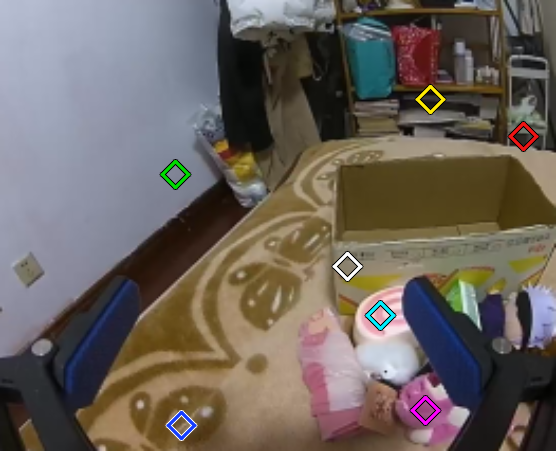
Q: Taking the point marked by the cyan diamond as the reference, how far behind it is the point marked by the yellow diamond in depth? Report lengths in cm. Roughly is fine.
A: 87cm
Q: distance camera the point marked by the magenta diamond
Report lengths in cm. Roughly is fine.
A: 19cm
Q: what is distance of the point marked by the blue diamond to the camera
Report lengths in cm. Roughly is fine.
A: 24cm
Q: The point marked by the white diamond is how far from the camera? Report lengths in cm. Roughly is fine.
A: 28cm
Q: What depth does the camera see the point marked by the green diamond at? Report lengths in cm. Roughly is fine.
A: 124cm
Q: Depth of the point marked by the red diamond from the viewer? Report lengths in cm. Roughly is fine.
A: 101cm
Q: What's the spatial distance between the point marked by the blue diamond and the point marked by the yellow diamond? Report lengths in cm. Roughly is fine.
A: 136cm
